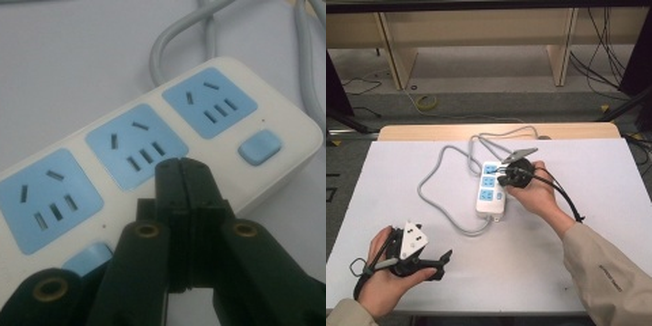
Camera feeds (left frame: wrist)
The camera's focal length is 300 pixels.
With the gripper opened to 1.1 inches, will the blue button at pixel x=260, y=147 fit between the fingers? Yes.
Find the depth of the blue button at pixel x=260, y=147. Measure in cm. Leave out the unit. 12.6
